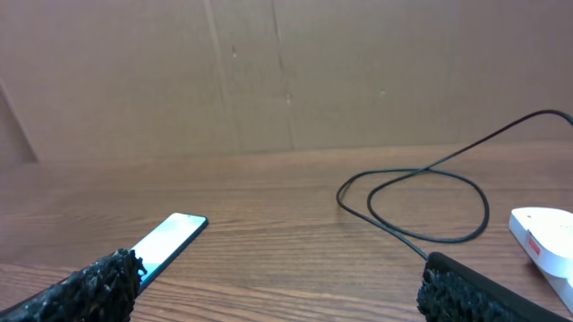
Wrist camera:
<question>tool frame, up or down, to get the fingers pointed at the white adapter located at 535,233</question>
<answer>Down.</answer>
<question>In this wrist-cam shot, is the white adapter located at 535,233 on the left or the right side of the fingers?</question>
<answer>Right.</answer>
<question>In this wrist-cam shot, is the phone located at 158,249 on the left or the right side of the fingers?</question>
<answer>Left.</answer>
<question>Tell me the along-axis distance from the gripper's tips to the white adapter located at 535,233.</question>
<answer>150 millimeters.</answer>
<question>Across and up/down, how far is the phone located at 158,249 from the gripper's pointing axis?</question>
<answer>Left by 176 millimeters and down by 208 millimeters.</answer>
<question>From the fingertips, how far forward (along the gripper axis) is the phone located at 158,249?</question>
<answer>240 millimeters.</answer>
